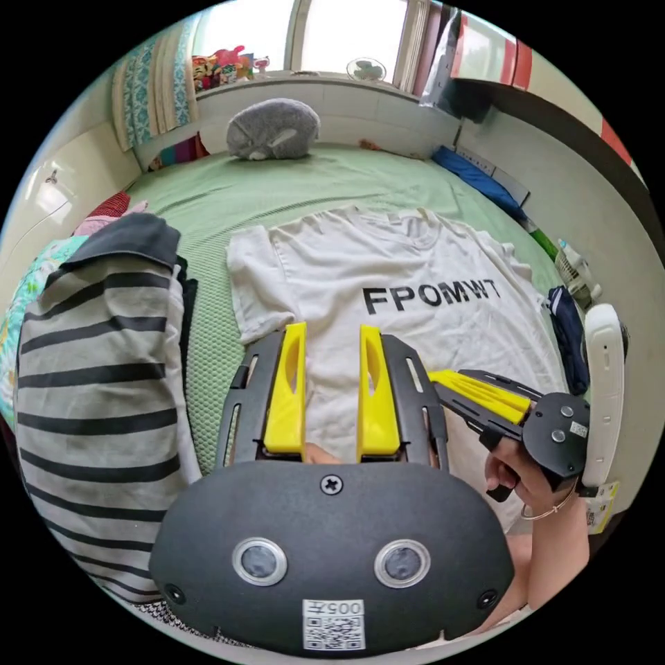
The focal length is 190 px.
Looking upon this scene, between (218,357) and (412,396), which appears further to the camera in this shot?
(218,357)

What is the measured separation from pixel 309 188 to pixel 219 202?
0.789 feet

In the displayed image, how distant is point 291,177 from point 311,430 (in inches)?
26.19

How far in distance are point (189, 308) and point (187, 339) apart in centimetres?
4.3

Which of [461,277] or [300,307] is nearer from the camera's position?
[300,307]

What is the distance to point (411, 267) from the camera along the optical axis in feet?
0.968

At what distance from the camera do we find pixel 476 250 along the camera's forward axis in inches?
13.27

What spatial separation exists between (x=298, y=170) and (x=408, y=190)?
14.83 inches

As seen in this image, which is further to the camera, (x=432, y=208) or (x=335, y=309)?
(x=432, y=208)

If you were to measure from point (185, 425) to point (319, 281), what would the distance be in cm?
22.9

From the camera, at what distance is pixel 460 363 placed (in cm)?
23.0

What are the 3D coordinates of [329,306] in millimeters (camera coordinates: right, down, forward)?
(-7, -39, 243)

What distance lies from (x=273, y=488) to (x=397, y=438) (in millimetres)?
46

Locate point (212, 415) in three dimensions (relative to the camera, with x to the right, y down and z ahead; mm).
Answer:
(-136, 87, 180)

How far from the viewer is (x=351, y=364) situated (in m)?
0.220

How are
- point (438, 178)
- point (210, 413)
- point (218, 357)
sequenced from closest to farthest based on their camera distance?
point (210, 413) → point (218, 357) → point (438, 178)

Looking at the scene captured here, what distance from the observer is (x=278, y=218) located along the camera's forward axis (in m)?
0.334

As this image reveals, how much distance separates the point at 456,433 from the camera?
7.58 inches

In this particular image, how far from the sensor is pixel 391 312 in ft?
0.841

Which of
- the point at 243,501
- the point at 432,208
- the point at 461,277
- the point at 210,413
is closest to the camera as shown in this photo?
the point at 243,501

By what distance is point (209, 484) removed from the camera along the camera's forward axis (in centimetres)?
4.2

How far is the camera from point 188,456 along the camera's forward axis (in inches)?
4.57

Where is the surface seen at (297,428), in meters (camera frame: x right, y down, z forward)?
(-0.014, 0.034, 0.067)
